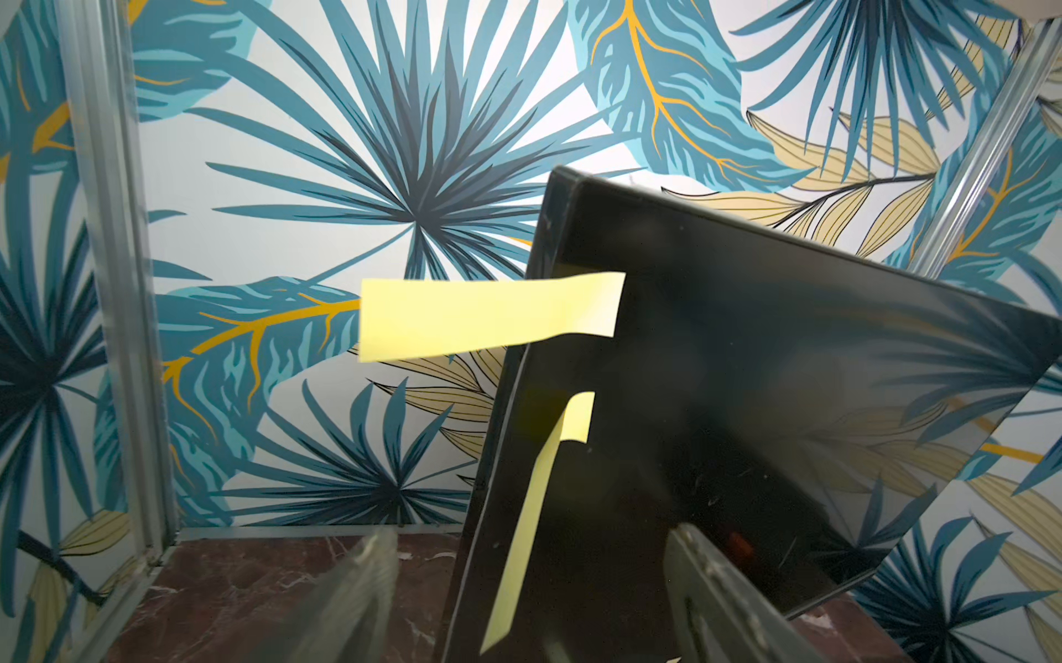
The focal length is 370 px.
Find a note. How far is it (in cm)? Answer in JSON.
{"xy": [422, 319], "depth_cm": 8.1}
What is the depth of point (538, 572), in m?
0.168
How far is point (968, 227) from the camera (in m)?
0.653
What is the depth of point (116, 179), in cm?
37.6
